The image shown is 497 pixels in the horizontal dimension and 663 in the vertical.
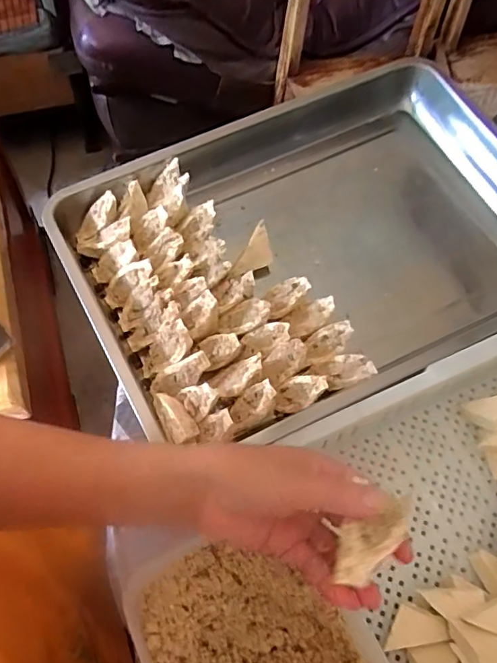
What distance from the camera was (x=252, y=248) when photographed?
54.3 cm

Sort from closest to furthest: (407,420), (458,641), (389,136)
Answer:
(458,641), (407,420), (389,136)

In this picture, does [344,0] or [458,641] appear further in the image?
[344,0]

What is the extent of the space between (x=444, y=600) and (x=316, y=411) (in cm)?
18.1

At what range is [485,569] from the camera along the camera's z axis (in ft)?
1.339

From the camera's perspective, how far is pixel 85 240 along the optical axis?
55.1cm

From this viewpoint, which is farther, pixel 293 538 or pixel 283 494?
pixel 293 538

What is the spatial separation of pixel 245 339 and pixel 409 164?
1.102ft

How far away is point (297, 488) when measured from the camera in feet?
0.924

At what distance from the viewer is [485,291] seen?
0.578 metres

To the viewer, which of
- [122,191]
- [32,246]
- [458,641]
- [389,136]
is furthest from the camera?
[32,246]

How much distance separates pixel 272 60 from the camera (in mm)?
1312

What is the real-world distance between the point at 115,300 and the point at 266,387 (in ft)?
0.623

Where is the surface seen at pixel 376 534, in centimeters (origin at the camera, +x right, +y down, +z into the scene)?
(7.1, 11.4, 26.9)

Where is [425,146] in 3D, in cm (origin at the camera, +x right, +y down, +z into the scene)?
(22.1, -22.7, 69.4)

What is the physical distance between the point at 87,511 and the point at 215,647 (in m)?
0.146

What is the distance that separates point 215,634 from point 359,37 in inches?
57.27

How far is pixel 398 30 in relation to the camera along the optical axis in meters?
1.393

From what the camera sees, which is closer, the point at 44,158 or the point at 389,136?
the point at 389,136

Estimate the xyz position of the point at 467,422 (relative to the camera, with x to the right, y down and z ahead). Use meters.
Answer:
(0.208, 0.091, 0.485)

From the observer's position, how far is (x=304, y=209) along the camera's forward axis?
607 mm

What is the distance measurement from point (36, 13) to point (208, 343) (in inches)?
49.24

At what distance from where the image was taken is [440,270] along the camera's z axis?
592 millimetres
